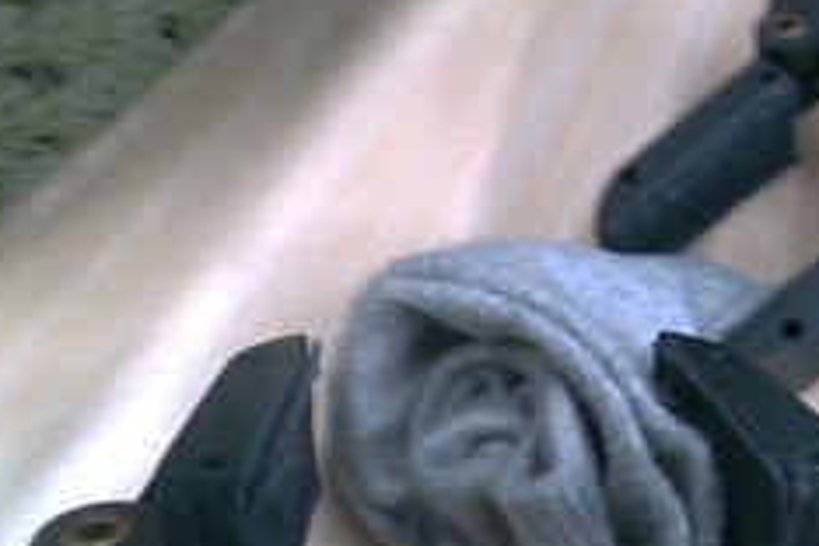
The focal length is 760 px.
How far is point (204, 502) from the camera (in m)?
0.066
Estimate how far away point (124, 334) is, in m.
0.107
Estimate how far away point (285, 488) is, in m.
0.076
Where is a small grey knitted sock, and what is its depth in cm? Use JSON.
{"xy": [530, 477], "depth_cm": 8.1}
